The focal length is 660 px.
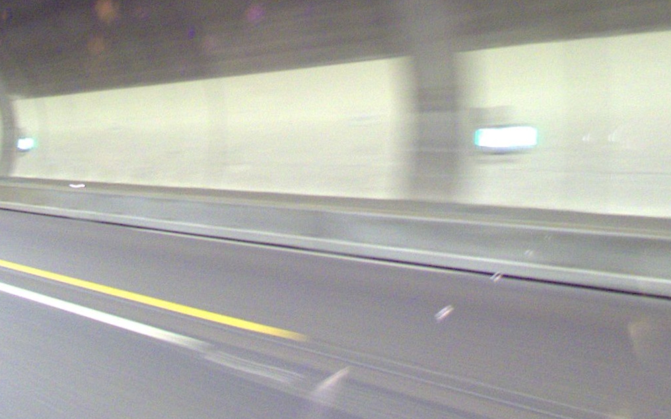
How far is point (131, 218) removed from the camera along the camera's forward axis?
11235 millimetres

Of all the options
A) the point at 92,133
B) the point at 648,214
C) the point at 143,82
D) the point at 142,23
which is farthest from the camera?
the point at 92,133

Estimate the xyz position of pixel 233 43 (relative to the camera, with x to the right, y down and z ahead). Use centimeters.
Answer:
(-259, -409, 1631)

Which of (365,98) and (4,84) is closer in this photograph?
(365,98)

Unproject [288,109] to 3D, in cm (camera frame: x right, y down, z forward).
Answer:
(-117, -239, 1607)

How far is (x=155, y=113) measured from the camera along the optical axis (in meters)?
19.4

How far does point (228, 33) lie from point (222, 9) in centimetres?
68

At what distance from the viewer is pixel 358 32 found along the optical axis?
45.8 ft

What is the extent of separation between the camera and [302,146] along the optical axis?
15.9 metres

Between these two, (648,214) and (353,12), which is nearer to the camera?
(648,214)

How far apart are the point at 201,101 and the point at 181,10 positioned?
2594 millimetres

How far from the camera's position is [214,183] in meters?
17.7

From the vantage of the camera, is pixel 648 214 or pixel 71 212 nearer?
pixel 648 214

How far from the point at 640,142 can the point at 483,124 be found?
283 centimetres

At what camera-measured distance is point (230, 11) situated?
1557cm

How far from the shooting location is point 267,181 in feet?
54.2

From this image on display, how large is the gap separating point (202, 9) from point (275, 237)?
9029 mm

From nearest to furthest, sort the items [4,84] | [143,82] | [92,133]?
[143,82] → [92,133] → [4,84]

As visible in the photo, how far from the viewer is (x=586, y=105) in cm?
1172

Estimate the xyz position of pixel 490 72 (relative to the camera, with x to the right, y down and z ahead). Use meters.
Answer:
(2.97, -2.56, 12.64)

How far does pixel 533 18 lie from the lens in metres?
11.7

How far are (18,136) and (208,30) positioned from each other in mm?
12911

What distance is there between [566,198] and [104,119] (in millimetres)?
15220
